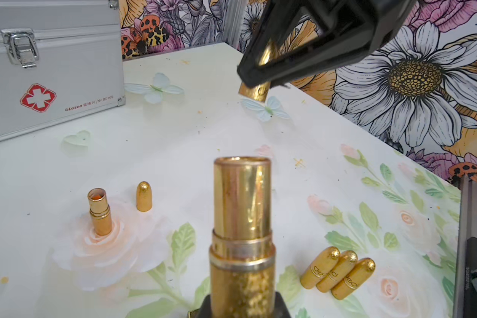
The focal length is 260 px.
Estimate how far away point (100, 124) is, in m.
0.42
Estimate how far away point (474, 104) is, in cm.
54.4
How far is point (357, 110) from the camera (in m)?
0.70
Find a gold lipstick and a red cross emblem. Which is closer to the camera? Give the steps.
Gold lipstick: pixel (241, 250), depth ≈ 6.5 cm
Red cross emblem: pixel (37, 99), depth ≈ 35.1 cm
Compare the depths: 6.5 < 35.1
Closer: gold lipstick
